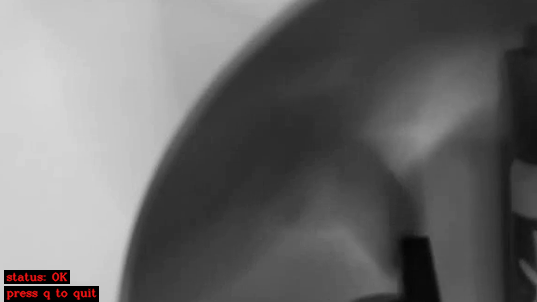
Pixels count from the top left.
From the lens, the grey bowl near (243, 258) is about 14 cm away.
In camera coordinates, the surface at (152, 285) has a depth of 12 cm.
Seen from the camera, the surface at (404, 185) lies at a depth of 16 cm.
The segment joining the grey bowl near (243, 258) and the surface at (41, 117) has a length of 8 cm.
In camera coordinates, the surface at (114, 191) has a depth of 19 cm.
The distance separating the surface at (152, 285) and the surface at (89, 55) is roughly 8 cm.
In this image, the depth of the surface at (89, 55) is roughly 18 cm.
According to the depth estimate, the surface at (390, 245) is 17 cm from the camera.
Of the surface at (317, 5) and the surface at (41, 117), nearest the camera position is the surface at (317, 5).
